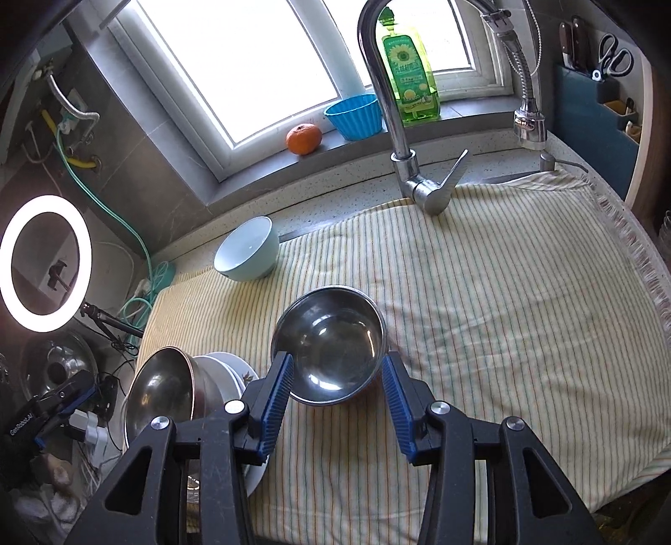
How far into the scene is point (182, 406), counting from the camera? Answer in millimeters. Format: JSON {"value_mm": 227}
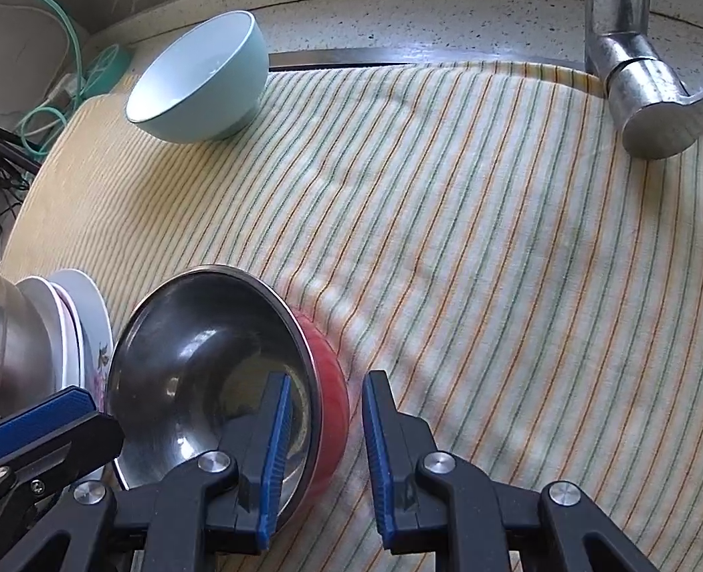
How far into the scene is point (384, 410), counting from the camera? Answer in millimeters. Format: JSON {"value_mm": 102}
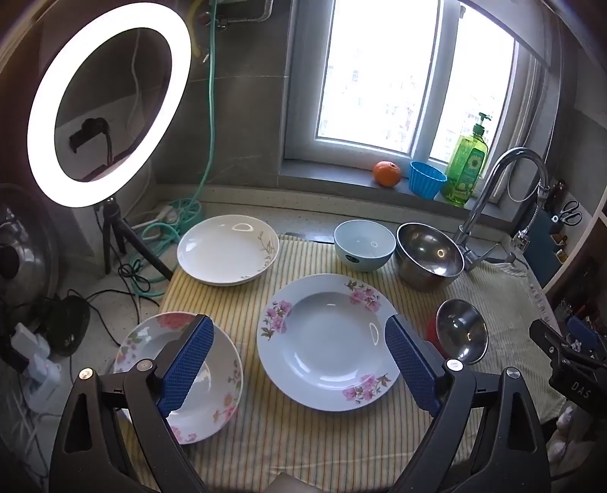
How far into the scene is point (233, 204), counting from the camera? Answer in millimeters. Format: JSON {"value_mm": 578}
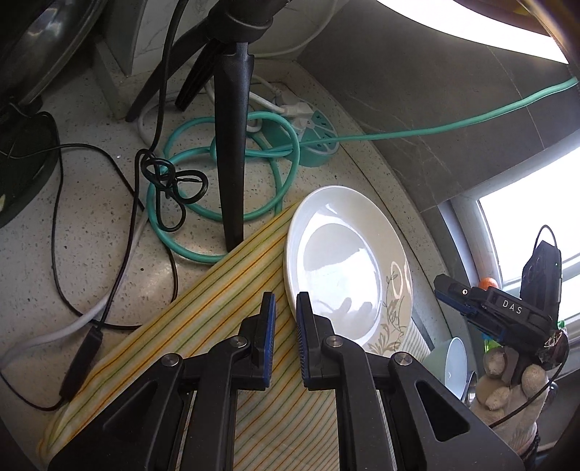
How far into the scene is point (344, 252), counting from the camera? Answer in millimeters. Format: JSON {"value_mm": 217}
